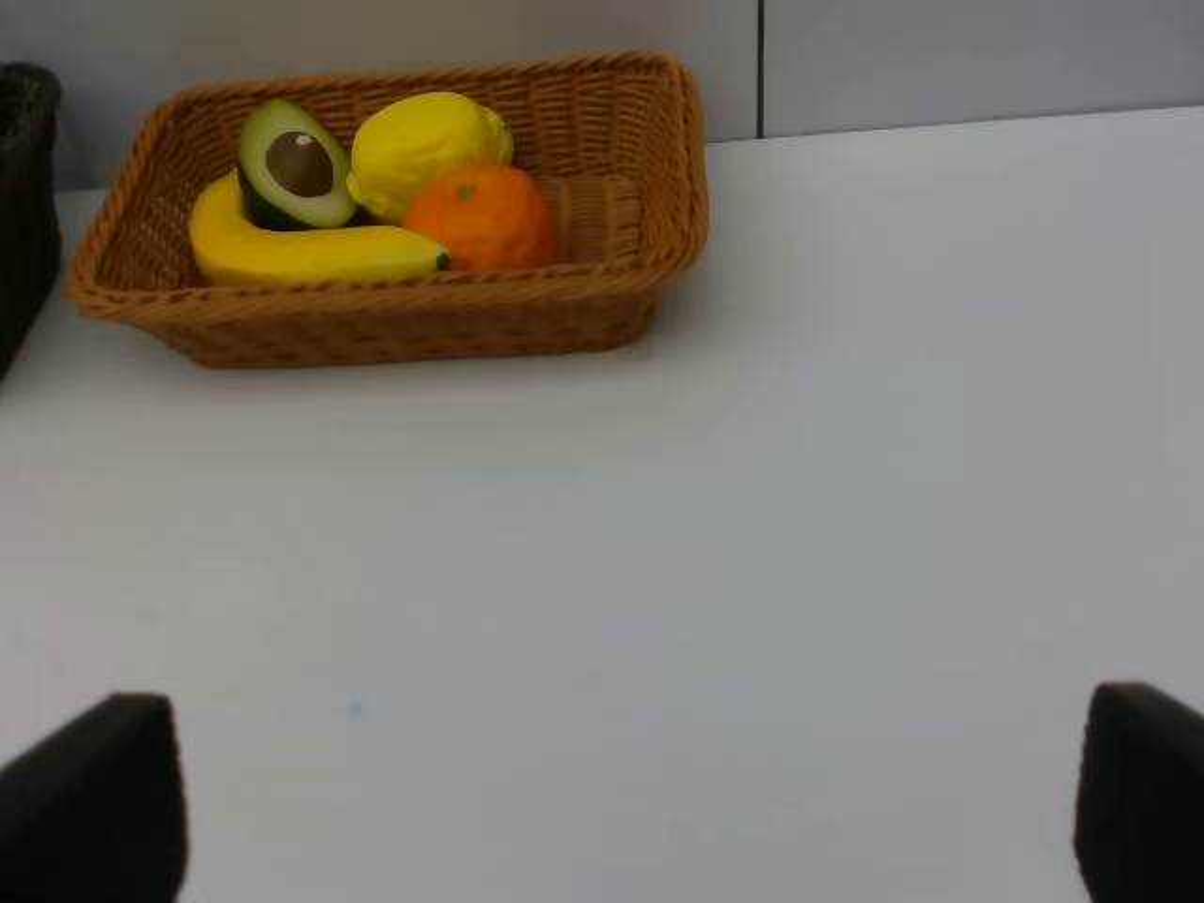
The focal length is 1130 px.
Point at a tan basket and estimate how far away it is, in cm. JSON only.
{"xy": [379, 320], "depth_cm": 52.7}
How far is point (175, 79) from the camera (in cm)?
65.0
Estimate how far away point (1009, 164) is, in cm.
63.2
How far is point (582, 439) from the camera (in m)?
0.53
